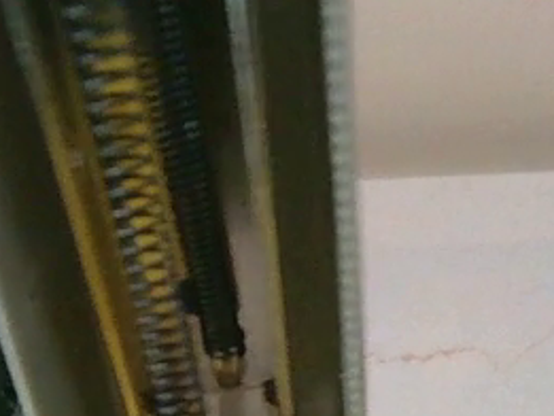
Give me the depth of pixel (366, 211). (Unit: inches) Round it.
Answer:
24 inches
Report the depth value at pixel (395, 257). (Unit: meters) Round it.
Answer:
0.57 meters
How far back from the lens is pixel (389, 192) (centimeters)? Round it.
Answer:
64 centimeters
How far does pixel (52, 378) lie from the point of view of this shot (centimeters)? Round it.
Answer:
6 centimeters
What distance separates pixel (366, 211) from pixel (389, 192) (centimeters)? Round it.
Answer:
3 centimeters
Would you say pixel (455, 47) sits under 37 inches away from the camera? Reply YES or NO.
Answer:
YES
